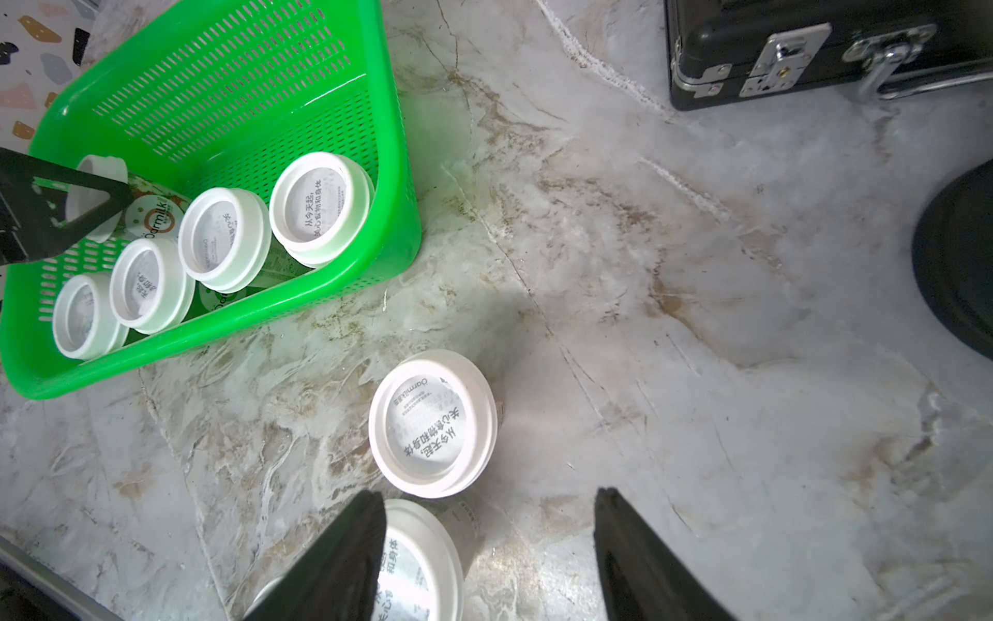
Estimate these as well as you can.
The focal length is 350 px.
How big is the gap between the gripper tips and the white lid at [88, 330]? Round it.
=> 39 centimeters
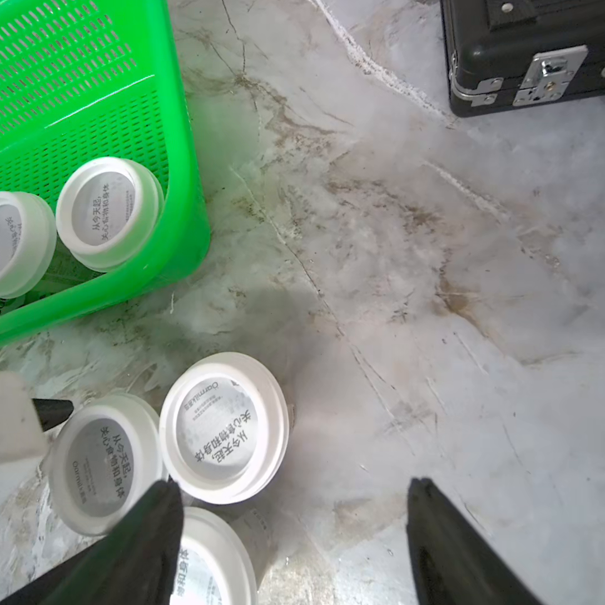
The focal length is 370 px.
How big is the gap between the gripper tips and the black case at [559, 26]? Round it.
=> 26 centimeters
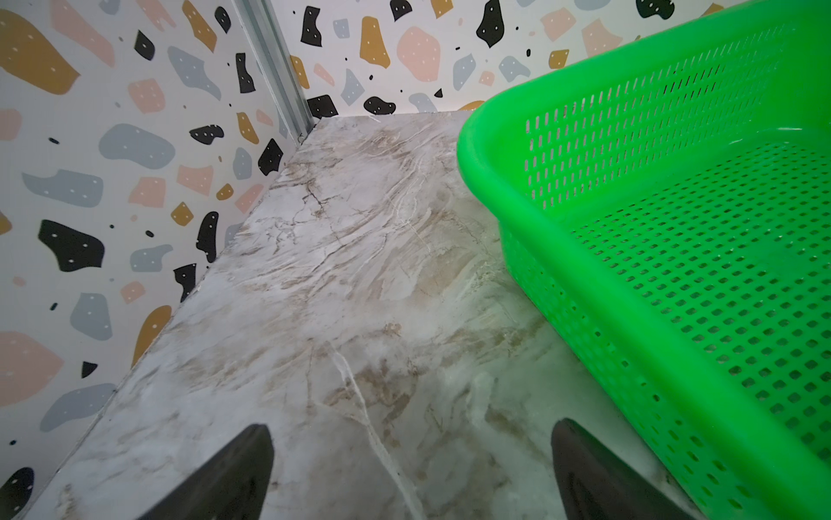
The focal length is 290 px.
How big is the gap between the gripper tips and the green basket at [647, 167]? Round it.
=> 28 centimeters
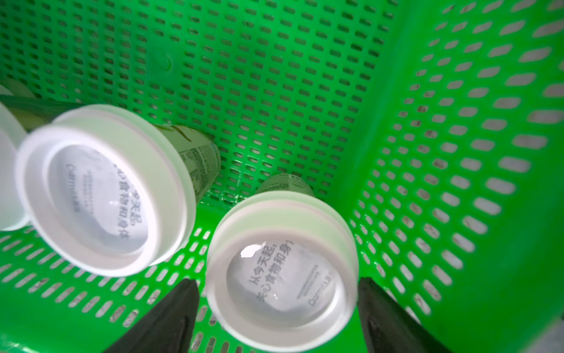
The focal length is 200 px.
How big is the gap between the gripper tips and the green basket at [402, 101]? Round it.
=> 12 centimeters
